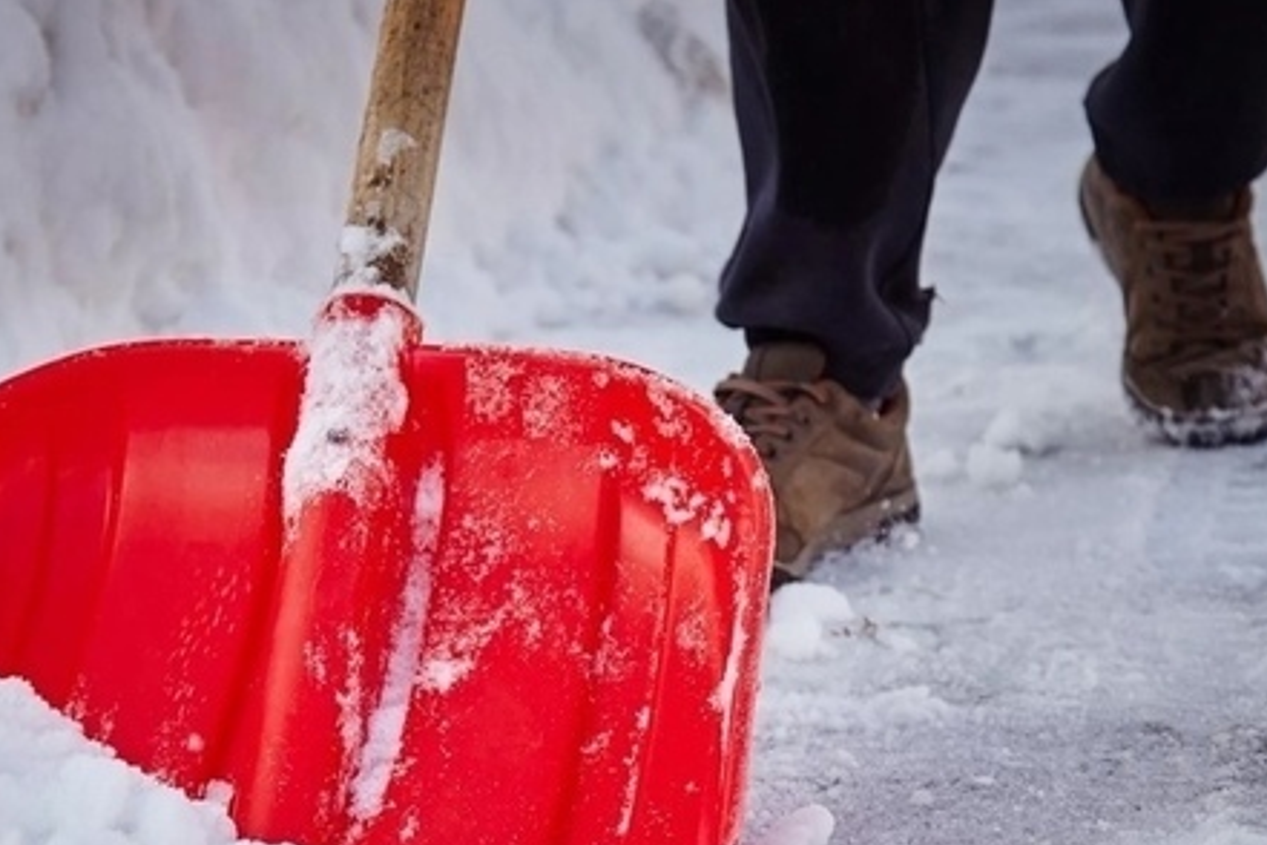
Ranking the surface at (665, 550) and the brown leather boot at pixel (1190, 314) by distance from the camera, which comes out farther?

brown leather boot at pixel (1190, 314)

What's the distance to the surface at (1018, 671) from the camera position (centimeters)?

170

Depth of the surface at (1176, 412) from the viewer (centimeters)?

204

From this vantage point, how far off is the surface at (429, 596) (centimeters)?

144

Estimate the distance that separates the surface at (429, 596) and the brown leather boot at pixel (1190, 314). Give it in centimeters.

82

